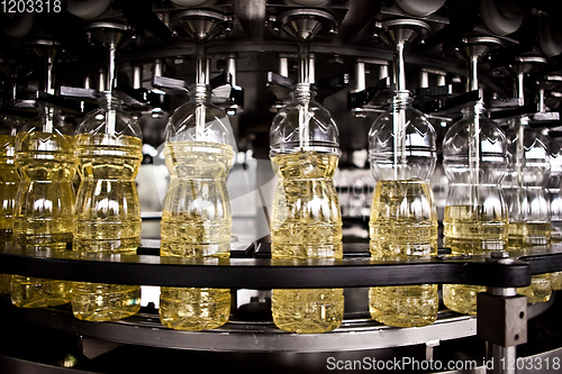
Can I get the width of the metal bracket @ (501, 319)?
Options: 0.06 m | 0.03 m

0.06 m

